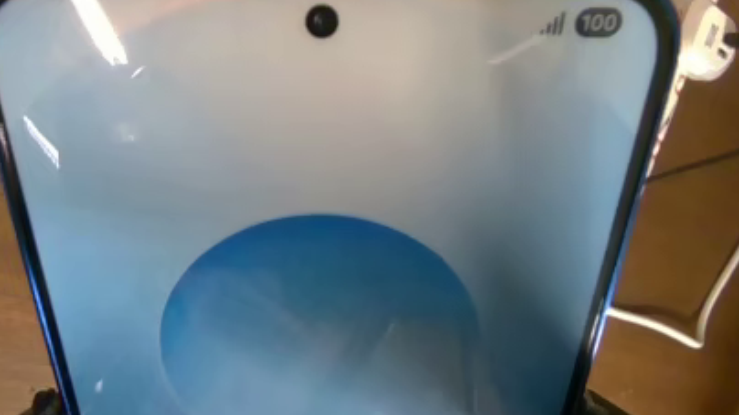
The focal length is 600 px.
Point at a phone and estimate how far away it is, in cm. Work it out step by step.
Pixel: (322, 150)
Edges: (24, 254), (621, 254)
Size in pixels = 621 - 24 = 597 px
Real size ≈ 7.6 cm
Depth = focal length * real size / size in pixels = 600 * 7.6 / 597 = 7.6 cm
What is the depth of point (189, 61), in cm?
6.7
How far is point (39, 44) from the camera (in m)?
0.066
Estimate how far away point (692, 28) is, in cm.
42.2
